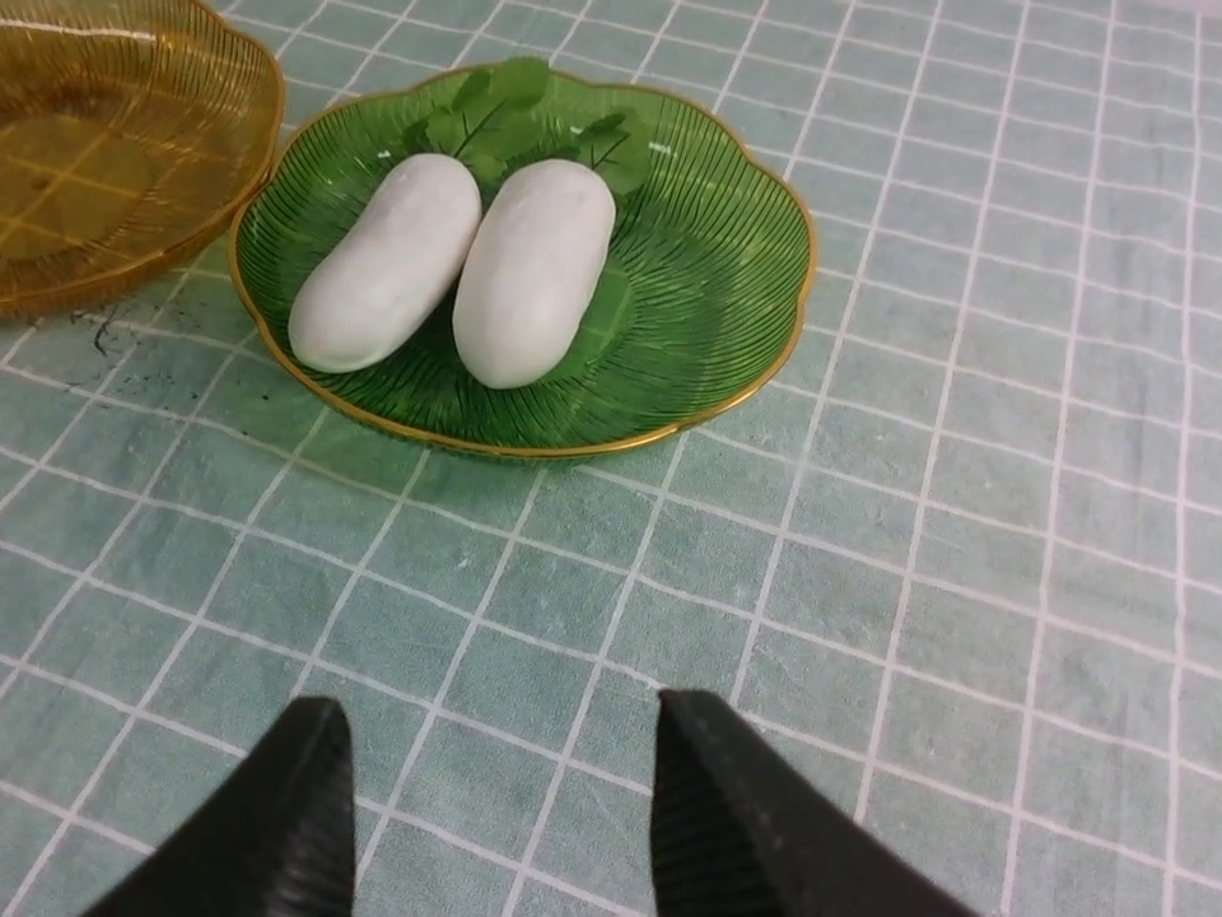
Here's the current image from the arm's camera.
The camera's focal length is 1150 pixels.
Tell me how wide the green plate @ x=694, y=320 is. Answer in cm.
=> 24.8 cm
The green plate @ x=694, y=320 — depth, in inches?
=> 20.7 in
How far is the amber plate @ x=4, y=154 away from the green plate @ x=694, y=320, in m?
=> 0.364 m
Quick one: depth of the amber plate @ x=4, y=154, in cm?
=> 60.1 cm
